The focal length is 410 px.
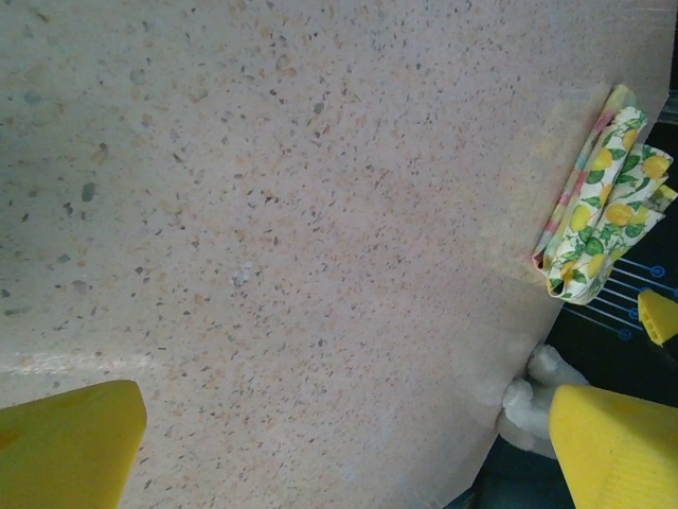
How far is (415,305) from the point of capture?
0.279 meters

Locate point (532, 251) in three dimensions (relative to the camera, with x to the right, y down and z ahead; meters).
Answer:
(0.200, -0.002, 0.425)

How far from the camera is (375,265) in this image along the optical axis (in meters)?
0.225

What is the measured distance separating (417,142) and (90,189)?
0.498 feet

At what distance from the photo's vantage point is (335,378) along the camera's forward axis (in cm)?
24.1

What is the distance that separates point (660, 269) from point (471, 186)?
21.84 inches

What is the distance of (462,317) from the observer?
353mm

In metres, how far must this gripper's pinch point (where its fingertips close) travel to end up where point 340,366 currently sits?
0.150

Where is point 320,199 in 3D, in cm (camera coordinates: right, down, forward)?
(-0.8, -2.3, 17.6)

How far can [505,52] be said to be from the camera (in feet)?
0.781

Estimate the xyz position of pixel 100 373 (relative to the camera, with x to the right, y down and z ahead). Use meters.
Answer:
(-0.078, 0.039, 0.134)

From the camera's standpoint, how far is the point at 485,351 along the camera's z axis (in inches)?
17.41

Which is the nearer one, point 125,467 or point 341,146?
point 125,467

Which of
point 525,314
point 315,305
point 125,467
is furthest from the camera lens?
point 525,314

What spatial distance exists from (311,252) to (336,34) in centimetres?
8.8

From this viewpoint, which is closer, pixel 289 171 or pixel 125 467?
pixel 125 467

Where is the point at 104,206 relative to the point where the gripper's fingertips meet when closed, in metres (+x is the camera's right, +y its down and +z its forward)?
(-0.067, -0.048, 0.022)

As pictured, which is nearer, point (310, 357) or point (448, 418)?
point (310, 357)

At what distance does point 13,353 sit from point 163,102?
0.081m

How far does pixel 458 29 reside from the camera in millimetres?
199

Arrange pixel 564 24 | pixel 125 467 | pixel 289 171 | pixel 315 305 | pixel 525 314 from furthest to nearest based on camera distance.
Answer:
pixel 525 314
pixel 564 24
pixel 315 305
pixel 289 171
pixel 125 467

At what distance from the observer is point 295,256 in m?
0.178

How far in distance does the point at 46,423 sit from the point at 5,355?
0.190 ft

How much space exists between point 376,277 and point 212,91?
13.7cm

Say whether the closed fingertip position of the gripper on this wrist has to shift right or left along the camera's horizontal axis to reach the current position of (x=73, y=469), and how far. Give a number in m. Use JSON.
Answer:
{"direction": "left", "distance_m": 0.048}

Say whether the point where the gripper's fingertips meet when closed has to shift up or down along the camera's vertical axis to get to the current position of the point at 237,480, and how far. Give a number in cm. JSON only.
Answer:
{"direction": "down", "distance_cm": 8.2}

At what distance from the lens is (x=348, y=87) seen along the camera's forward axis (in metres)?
0.163
